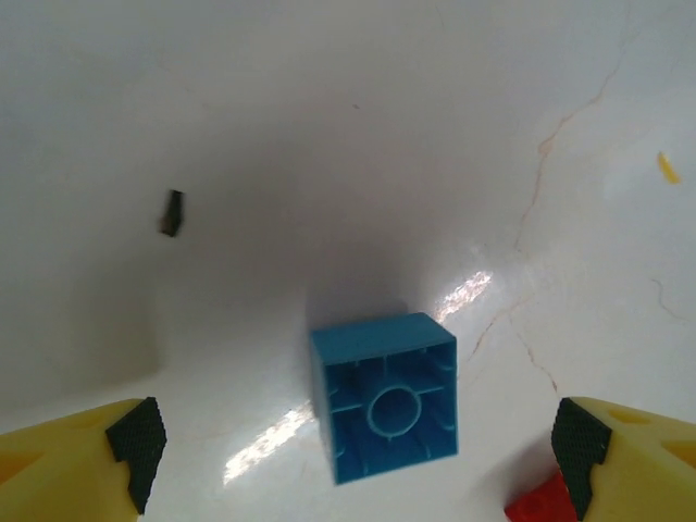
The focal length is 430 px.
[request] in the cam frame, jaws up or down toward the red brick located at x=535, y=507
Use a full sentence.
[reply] To point straight at the red brick located at x=535, y=507, the robot's hand shifts in its camera picture down.
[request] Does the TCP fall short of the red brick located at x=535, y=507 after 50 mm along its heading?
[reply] No.
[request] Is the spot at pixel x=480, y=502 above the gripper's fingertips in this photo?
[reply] No.
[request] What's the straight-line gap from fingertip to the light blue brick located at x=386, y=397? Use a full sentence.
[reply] Right now, the light blue brick located at x=386, y=397 is 13 mm from the gripper tips.
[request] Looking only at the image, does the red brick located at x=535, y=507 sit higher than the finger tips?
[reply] No.
